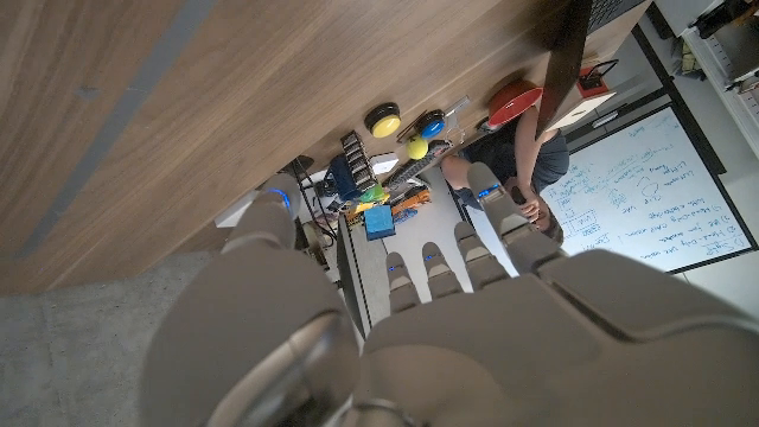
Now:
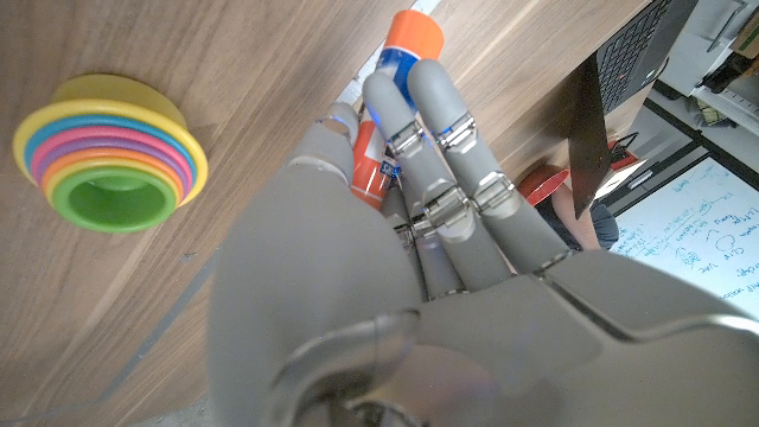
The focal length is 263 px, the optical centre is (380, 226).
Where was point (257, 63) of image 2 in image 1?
out of view
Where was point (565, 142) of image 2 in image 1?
[546, 56]
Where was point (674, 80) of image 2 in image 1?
[671, 13]
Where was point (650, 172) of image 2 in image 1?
[615, 113]
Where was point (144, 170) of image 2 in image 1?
out of view
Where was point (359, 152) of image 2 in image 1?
out of view
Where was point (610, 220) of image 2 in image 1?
[564, 153]
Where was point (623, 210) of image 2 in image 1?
[580, 148]
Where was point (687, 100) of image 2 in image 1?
[675, 42]
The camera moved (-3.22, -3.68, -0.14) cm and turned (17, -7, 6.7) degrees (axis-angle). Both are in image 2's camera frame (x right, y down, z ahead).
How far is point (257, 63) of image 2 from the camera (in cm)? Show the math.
Same point in image 1: out of view, so can't triangulate
Depth ≈ 19.9 cm
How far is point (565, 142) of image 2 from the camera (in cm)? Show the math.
Same point in image 1: (546, 56)
Lens distortion: small, but non-square pixels can throw off triangulation
Depth ≈ 73.3 cm
